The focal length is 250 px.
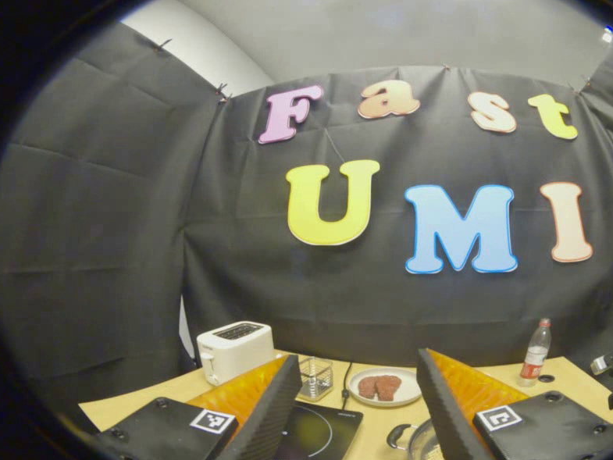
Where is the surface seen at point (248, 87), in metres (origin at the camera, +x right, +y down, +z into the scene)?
(-0.748, -1.854, 2.384)

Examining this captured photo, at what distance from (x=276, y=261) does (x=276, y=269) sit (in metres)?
0.039

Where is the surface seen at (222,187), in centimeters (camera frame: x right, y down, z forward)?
(-42.7, -24.2, 119.9)

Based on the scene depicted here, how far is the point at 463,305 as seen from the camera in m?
0.683

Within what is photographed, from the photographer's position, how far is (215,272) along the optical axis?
1.102m

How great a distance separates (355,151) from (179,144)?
3.045 ft

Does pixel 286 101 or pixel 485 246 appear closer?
pixel 485 246

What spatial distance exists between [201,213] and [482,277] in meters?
1.262

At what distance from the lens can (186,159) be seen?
1.205 m

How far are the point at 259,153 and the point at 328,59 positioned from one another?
227.7cm

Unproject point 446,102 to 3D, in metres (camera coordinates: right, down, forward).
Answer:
(0.587, -0.675, 0.858)

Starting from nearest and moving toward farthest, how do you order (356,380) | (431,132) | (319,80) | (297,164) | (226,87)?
(356,380)
(431,132)
(297,164)
(319,80)
(226,87)

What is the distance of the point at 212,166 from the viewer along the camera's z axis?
1254 mm

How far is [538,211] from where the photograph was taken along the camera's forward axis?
61.5 centimetres

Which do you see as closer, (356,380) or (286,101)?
(356,380)

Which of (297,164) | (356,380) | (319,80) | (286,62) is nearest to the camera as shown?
(356,380)

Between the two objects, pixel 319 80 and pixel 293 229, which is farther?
pixel 319 80

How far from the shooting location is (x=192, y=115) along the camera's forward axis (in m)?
1.228

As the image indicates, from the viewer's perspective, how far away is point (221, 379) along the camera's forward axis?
0.564 metres

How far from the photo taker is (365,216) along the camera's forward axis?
0.893m

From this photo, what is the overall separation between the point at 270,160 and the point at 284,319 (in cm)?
80.1

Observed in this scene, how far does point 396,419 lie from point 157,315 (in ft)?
3.396

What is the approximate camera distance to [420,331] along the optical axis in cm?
72.6
